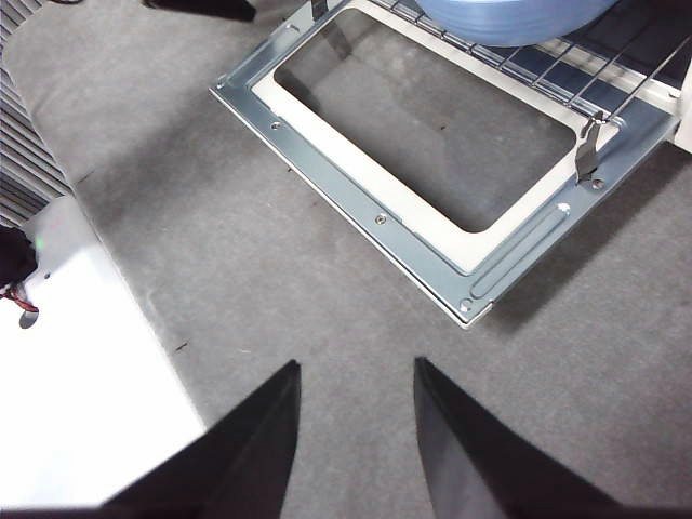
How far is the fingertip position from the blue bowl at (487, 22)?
Approximately 0.195m.
